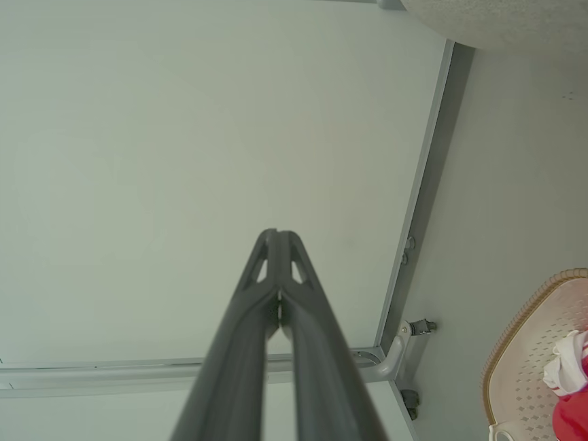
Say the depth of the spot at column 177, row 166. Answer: Roughly 72.4 centimetres.
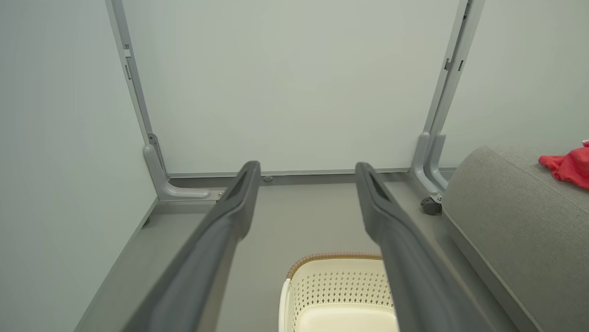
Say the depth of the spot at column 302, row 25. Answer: Roughly 65.0 centimetres.
